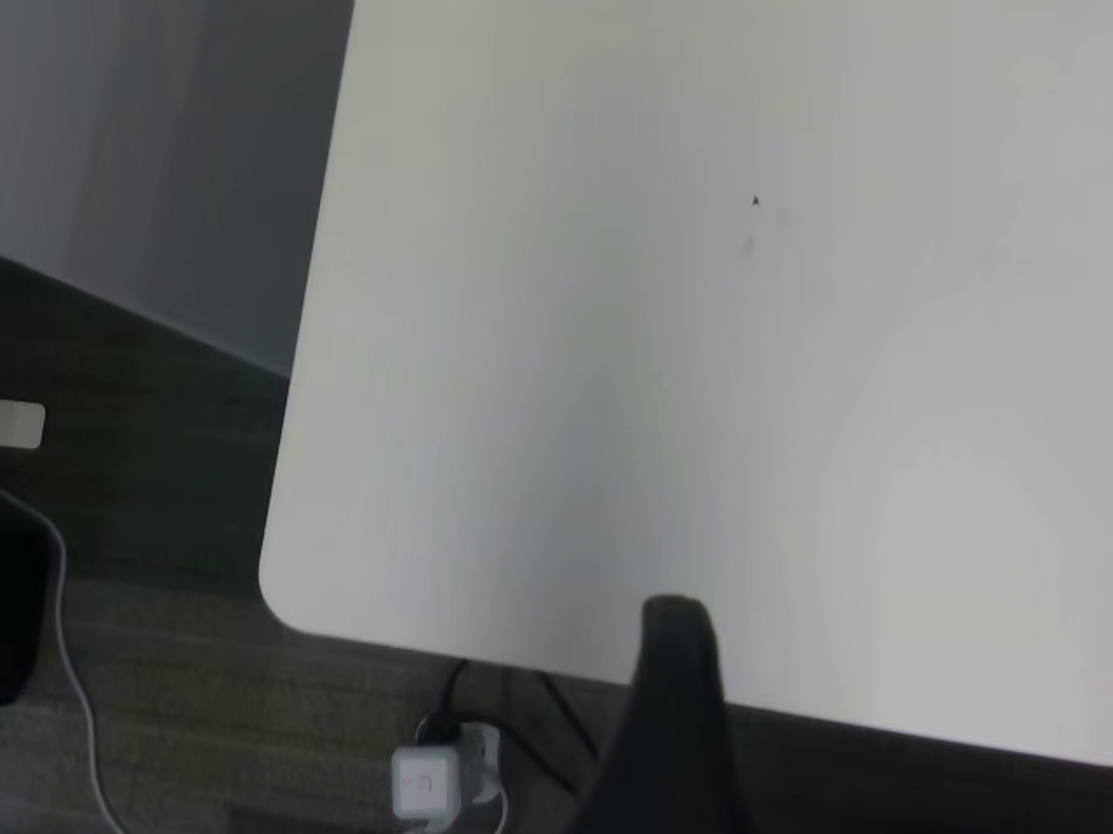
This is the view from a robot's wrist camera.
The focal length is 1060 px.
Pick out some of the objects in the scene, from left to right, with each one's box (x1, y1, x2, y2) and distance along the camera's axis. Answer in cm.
1. black object: [0, 490, 50, 705]; 145.7 cm
2. white plastic object: [0, 400, 45, 450]; 152.7 cm
3. white power adapter: [391, 723, 508, 834]; 121.0 cm
4. white plastic object: [391, 745, 461, 820]; 121.2 cm
5. white plastic object: [464, 723, 503, 804]; 133.5 cm

